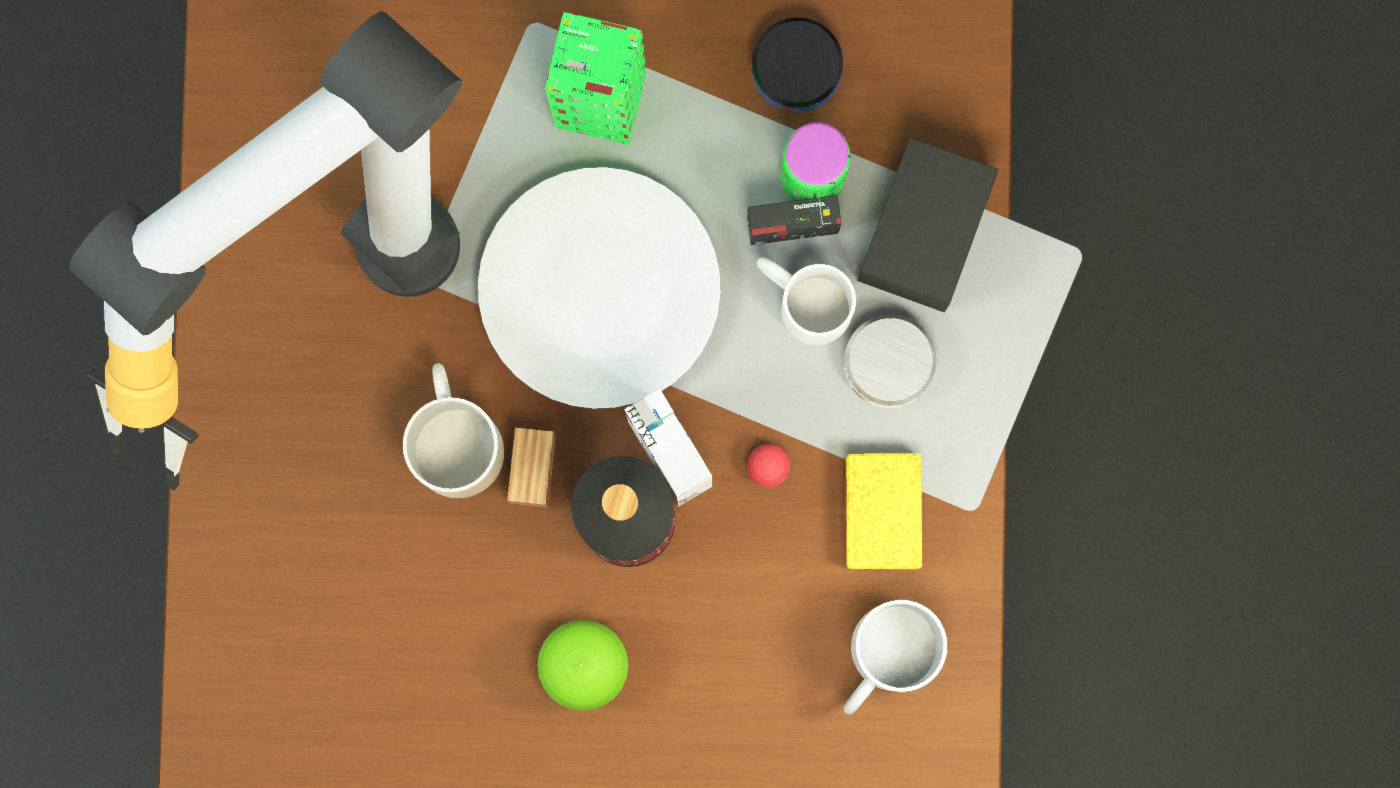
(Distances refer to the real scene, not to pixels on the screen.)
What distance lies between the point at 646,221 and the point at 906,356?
0.901ft

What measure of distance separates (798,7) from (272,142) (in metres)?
0.765

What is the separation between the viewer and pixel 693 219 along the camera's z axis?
3232 millimetres

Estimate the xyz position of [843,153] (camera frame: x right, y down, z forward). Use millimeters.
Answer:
(129, -216, 3116)

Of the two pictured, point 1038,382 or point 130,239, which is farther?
point 1038,382

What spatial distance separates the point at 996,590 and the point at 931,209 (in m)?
0.360

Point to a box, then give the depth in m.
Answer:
(596, 78), 3.045 m

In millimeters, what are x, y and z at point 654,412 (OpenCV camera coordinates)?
(-40, 16, 3071)

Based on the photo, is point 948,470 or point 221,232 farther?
point 948,470

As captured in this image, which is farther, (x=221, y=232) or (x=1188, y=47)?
(x=1188, y=47)

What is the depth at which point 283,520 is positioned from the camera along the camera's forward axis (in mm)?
3233

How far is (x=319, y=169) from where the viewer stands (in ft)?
8.719

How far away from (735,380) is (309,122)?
28.21 inches

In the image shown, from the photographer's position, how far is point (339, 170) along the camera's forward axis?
326.1 centimetres

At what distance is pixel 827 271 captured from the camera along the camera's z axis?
3189 millimetres

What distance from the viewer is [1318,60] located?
13.666ft

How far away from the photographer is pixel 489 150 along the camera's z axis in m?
3.261

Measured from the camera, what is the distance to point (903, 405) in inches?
127.08
